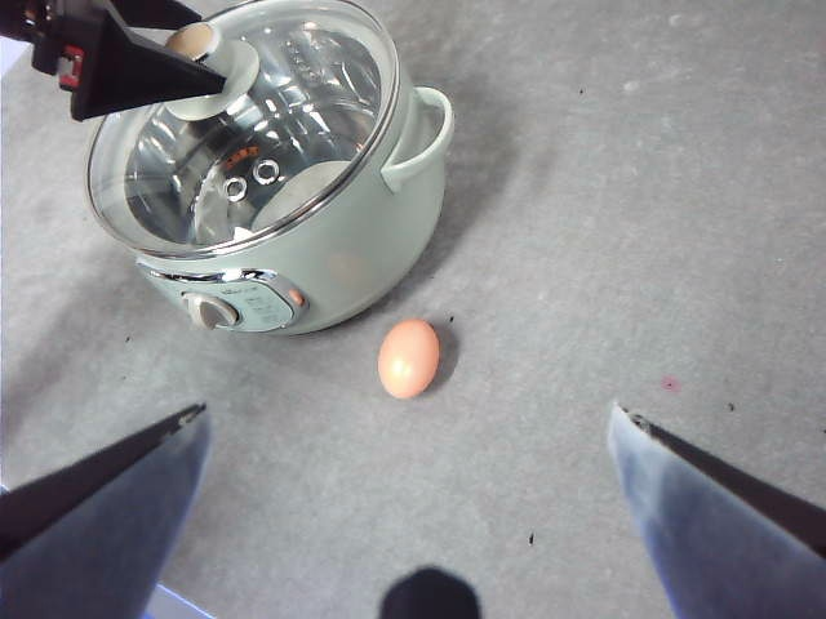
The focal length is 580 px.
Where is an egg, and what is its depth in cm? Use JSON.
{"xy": [409, 360], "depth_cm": 39.8}
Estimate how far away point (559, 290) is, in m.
0.427
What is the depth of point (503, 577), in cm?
35.3
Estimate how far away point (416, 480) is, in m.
0.394
